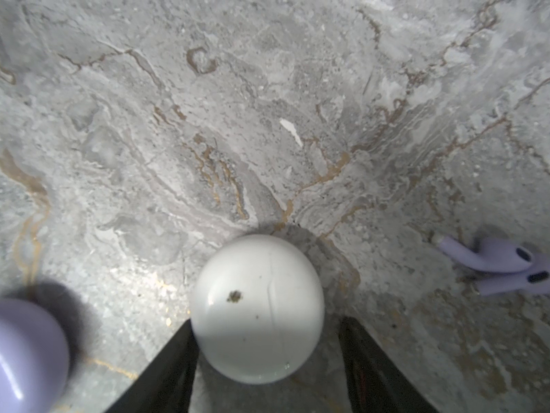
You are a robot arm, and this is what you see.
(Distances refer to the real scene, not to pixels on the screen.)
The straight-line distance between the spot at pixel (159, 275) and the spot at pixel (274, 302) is 0.053 metres.
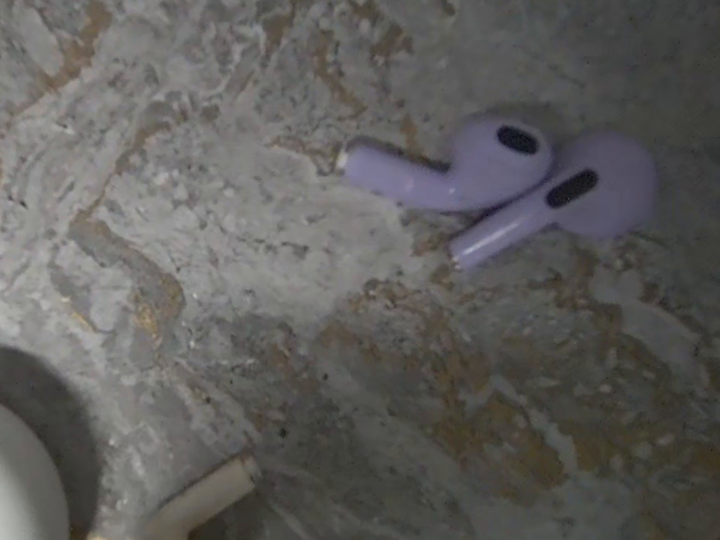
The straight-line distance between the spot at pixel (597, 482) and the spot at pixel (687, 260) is 0.040 metres.
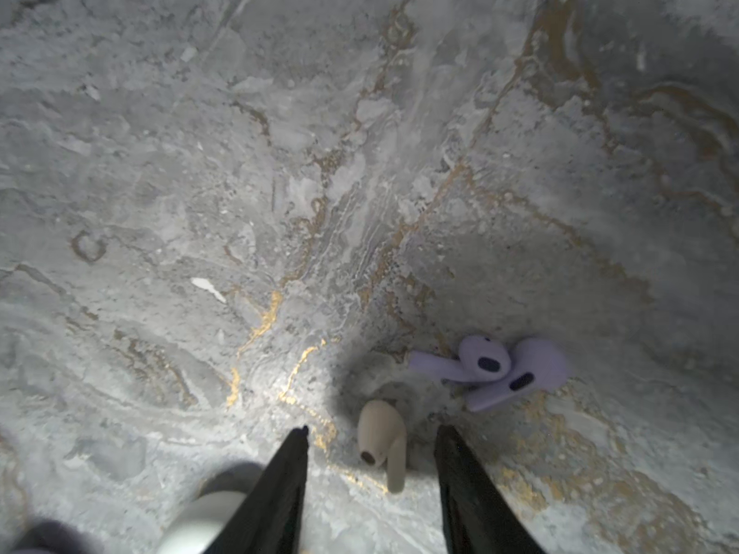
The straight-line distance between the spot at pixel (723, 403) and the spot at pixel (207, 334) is 0.176 metres.
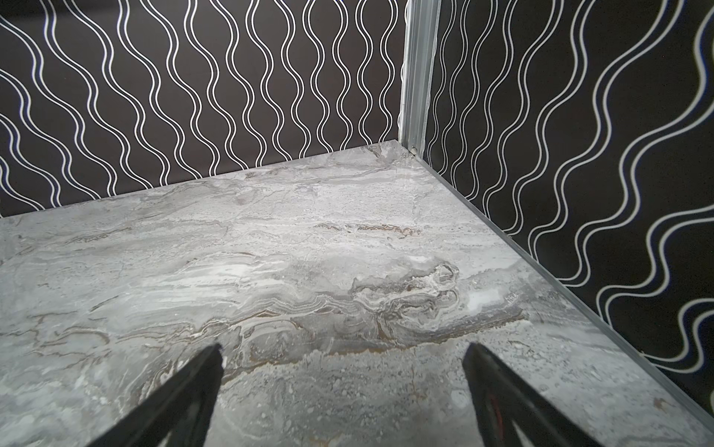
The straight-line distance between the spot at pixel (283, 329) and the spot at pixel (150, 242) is 0.216 metres.
